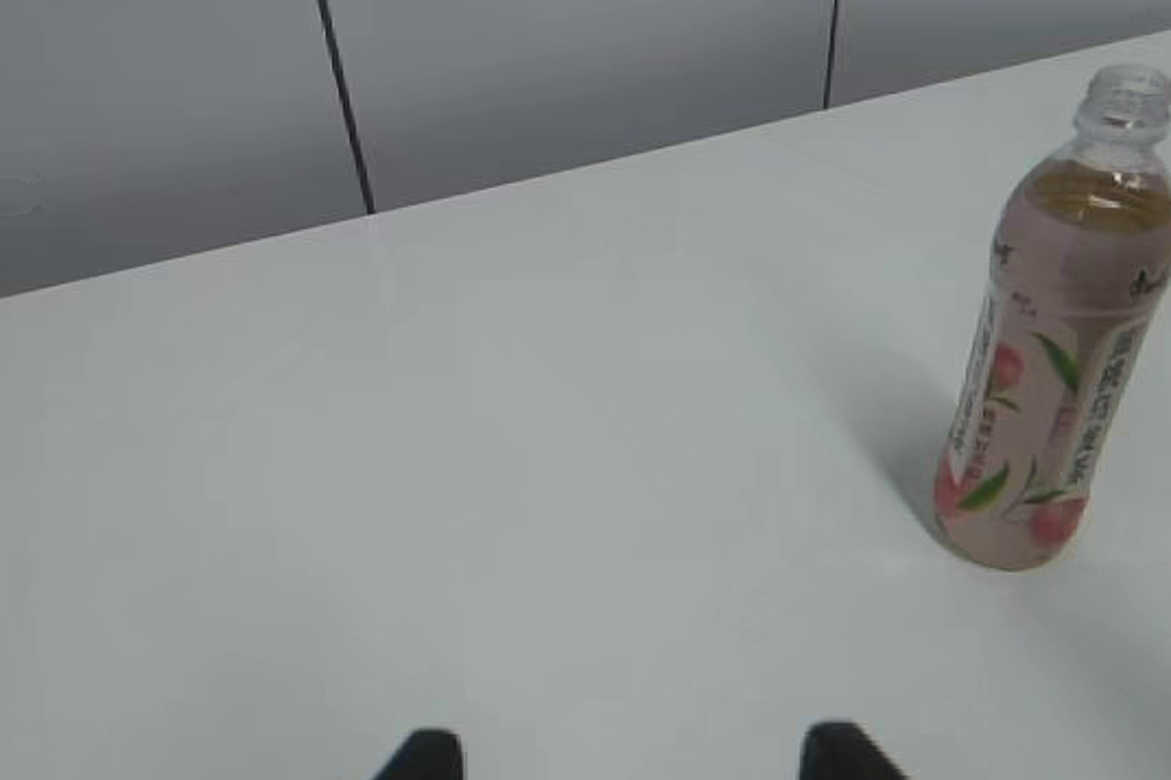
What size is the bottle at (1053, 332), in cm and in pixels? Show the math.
True size ≈ 20.1 cm
Edges: (970, 556), (1151, 71)
Size in the image = √((1151 - 970)² + (556 - 71)²) = 518 px
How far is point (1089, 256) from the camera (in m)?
0.38
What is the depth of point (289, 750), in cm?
42.2
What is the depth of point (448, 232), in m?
0.70
